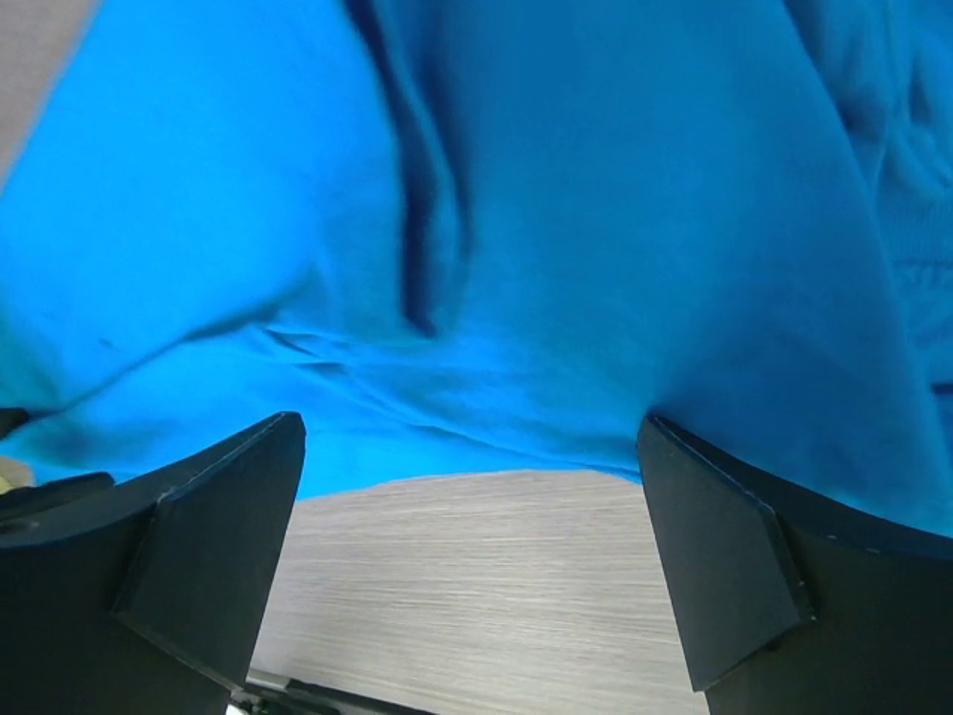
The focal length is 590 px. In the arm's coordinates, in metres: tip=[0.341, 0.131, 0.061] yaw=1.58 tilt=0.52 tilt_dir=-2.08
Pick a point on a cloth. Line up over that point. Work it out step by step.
Cloth: pixel (478, 234)
Where the gripper would land: (506, 377)
Gap right in the image: about -0.011 m
Gap up in the image: about 0.039 m
Image right, in the arm's axes = (cos(yaw), sin(yaw)) = (cos(1.58), sin(1.58)) = (-0.009, 1.000)
Image up, in the arm's axes = (-sin(yaw), cos(yaw)) = (-1.000, -0.009)
Move = gap right * image right + gap up * image up = -0.011 * (-0.009, 1.000) + 0.039 * (-1.000, -0.009) = (-0.039, -0.011) m
New position = tip + move = (0.341, 0.131) + (-0.039, -0.011) = (0.302, 0.120) m
Length of the move = sqrt((-0.039)^2 + (-0.011)^2) = 0.041 m
Lined up to begin with (within 0.02 m)? 0.041 >= 0.02, so no
